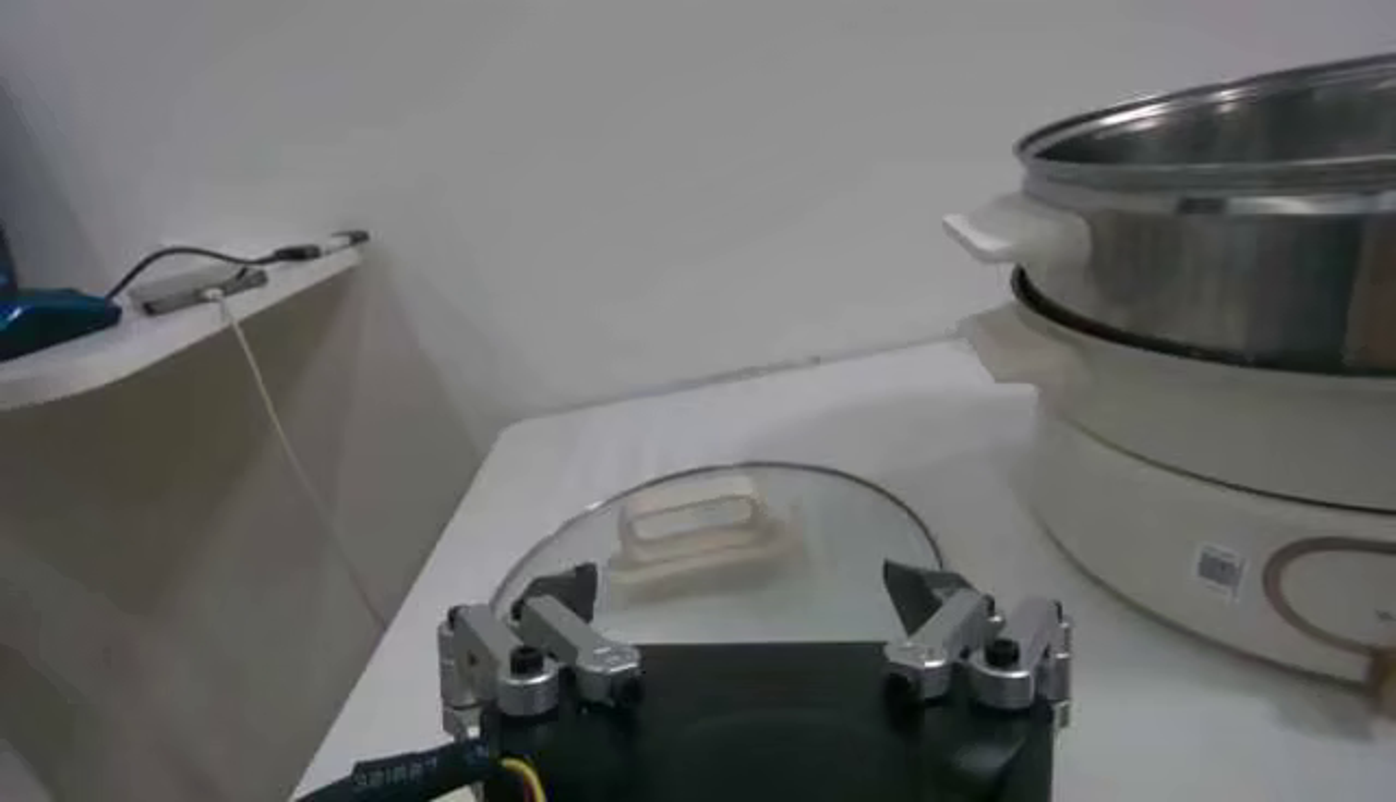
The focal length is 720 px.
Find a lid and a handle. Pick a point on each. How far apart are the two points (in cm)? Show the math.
Lid: pixel (738, 552), depth ~ 42.0 cm
Handle: pixel (1015, 232), depth ~ 31.7 cm
Difference in the image plane ~ 20.1 cm
Depth difference = 42.0 - 31.7 = 10.3 cm
Straight-line distance = sqrt(difference in the image plane**2 + depth difference**2) = sqrt(20.1**2 + 10.3**2) = 22.6 cm
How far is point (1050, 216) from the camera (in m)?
0.313
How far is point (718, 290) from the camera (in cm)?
71.8
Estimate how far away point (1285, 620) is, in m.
0.289
